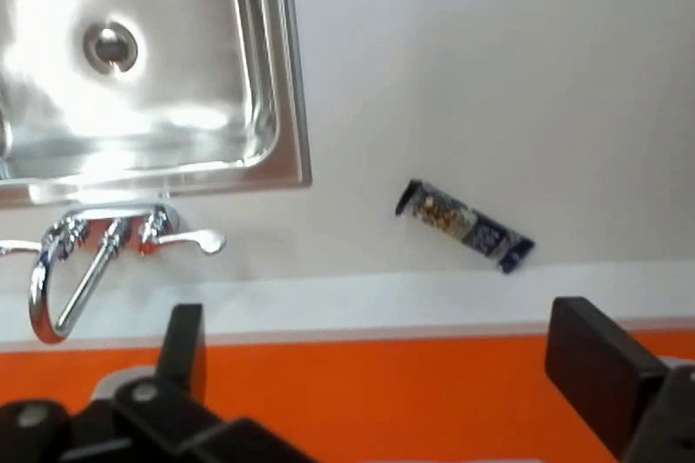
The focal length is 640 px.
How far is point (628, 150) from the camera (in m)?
0.672
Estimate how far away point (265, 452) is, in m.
0.092
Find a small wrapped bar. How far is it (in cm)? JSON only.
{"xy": [465, 225], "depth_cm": 73.8}
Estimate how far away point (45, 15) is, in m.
0.770
